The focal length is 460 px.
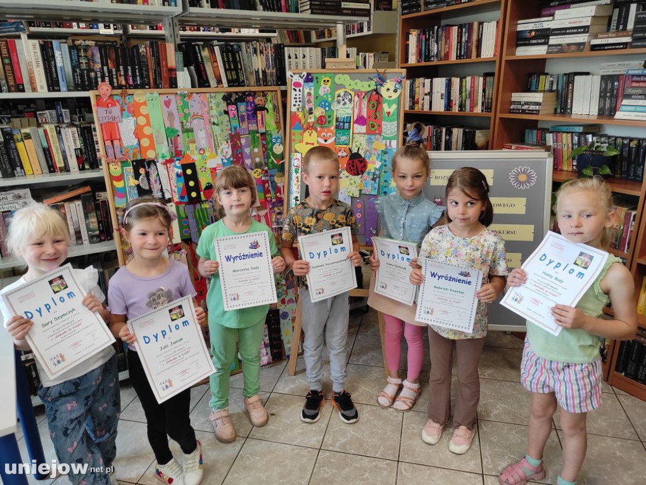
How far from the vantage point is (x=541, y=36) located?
2857 millimetres

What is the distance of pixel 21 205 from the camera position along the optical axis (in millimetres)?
2240

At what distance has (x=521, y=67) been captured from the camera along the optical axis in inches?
122

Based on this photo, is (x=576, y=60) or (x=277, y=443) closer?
(x=277, y=443)

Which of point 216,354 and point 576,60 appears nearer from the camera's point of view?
point 216,354

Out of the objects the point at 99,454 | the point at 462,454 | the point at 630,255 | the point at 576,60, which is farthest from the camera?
the point at 576,60

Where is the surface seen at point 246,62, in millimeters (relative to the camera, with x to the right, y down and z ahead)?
(-436, -1028, 2648)

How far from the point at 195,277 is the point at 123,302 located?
856 mm

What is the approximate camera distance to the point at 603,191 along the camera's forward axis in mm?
1486

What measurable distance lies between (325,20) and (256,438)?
7.85ft

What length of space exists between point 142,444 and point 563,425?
1748mm

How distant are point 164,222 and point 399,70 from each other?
146 cm

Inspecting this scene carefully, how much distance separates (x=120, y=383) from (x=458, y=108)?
2994mm

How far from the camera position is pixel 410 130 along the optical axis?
2.50 metres

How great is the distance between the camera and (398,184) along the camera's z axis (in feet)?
6.86

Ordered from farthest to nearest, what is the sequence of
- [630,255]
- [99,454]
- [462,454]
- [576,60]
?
[576,60] → [630,255] → [462,454] → [99,454]

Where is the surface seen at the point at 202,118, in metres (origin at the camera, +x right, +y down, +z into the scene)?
(-0.62, -0.64, 2.41)

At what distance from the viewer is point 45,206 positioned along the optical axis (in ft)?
5.24

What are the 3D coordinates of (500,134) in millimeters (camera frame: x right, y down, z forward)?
(1226, -750, 3211)

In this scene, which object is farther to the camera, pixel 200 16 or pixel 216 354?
pixel 200 16

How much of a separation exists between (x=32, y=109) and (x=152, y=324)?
7.11 ft

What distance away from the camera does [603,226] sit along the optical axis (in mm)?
1489

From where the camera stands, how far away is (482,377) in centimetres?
257
